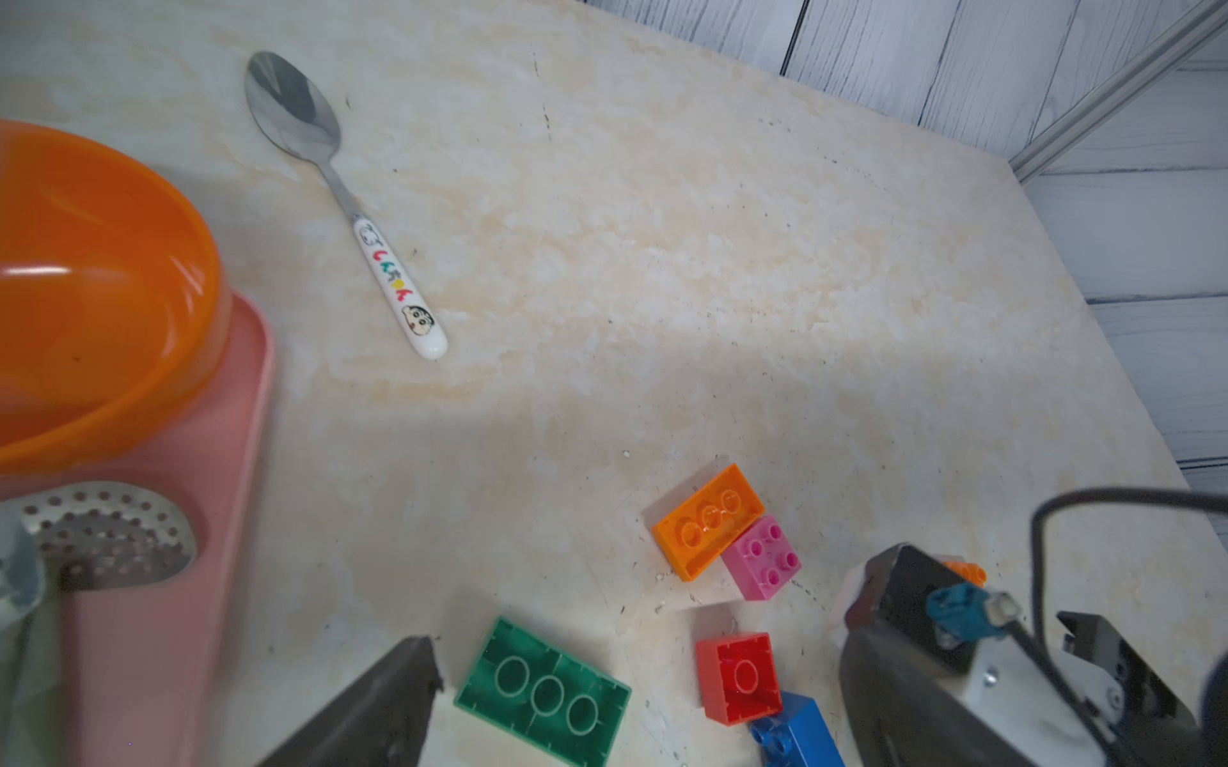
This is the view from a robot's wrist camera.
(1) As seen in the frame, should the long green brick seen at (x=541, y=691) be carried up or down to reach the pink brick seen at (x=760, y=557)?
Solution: up
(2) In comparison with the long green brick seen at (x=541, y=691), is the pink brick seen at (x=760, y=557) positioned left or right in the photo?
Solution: right
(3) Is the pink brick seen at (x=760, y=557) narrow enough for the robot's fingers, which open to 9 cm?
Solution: Yes
